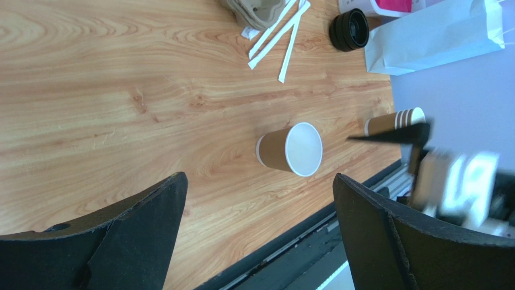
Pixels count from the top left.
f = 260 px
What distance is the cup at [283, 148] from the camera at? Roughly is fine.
approximately 405 mm

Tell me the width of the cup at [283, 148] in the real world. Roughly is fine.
approximately 78 mm

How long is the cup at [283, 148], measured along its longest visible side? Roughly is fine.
approximately 112 mm

